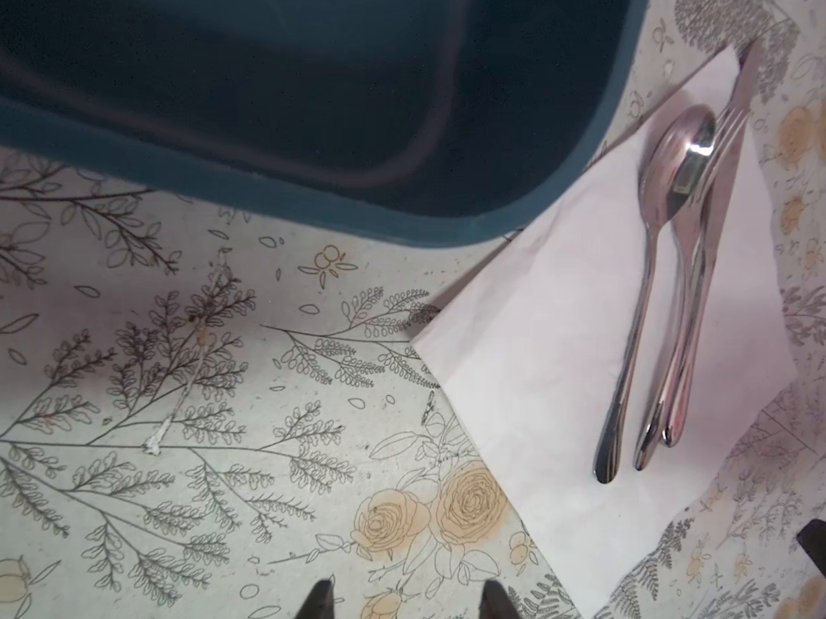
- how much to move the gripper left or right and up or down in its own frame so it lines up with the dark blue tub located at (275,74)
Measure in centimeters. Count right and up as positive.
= (-3.7, 9.7)
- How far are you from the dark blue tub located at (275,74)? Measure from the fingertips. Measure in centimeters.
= 13.5
